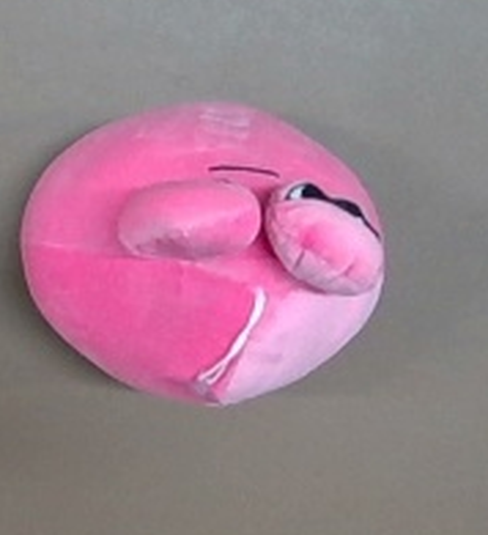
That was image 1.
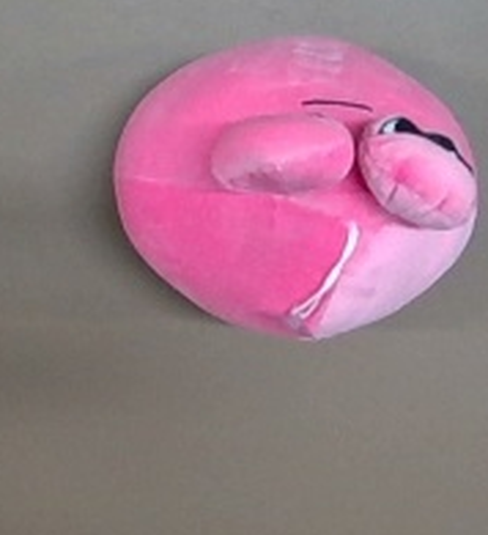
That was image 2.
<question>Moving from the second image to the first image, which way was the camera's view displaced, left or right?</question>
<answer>right</answer>
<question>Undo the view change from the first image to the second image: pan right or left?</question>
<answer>right</answer>
